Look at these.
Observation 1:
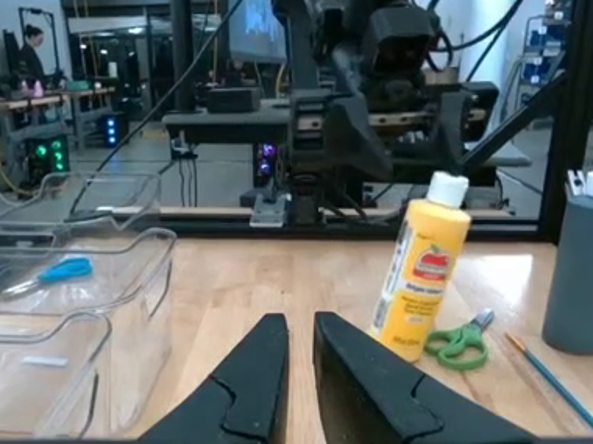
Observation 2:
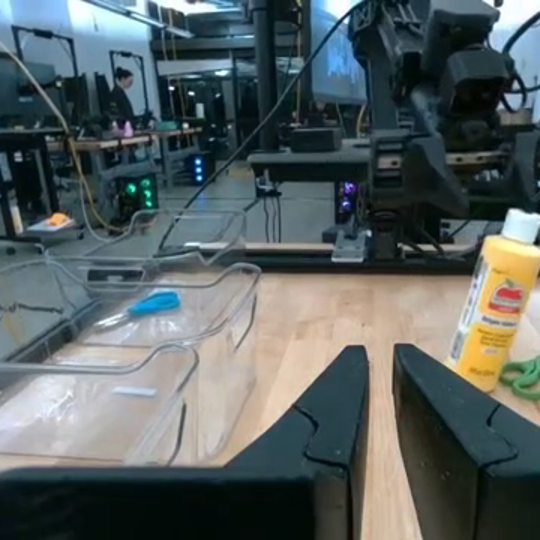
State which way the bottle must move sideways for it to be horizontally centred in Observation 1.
left

